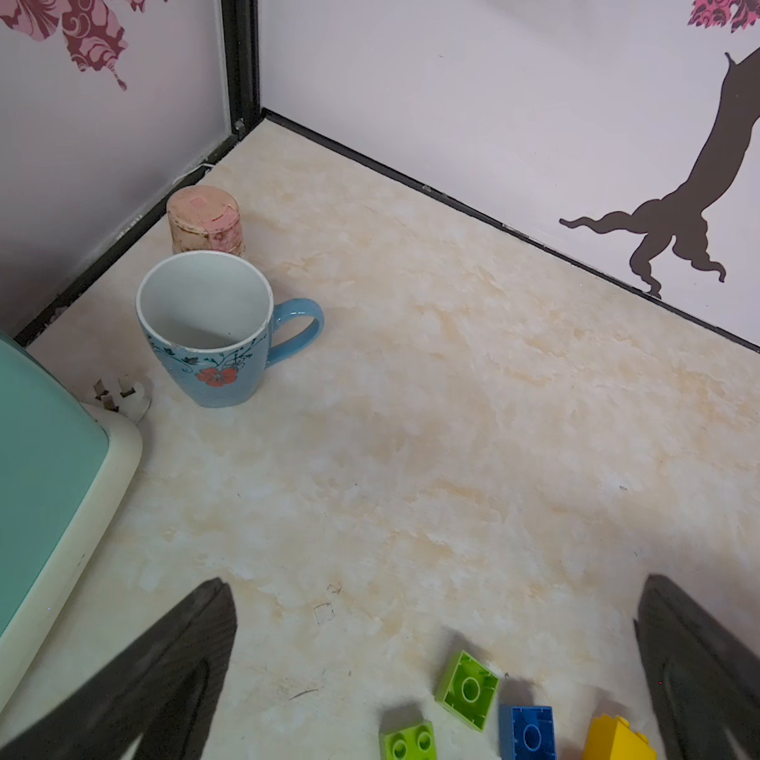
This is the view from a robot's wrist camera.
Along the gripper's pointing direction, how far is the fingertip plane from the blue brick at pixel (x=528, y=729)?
The blue brick at pixel (x=528, y=729) is 89 mm ahead.
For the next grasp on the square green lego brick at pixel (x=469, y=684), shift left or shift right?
The answer is right.
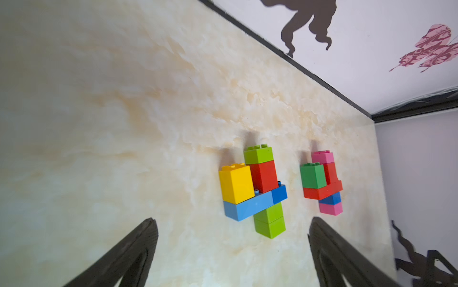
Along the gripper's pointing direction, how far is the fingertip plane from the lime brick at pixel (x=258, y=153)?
The lime brick at pixel (x=258, y=153) is 132 mm ahead.
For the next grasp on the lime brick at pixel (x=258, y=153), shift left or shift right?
The answer is right.
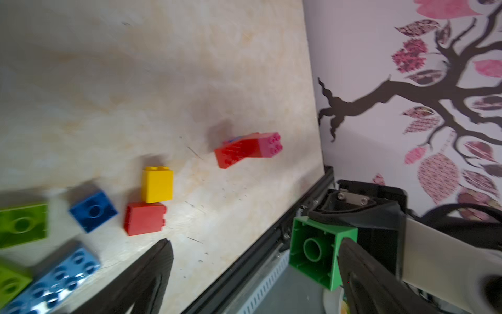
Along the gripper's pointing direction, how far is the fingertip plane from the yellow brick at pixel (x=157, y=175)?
The yellow brick at pixel (x=157, y=175) is 131 mm ahead.
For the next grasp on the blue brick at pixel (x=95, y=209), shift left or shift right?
The answer is left.
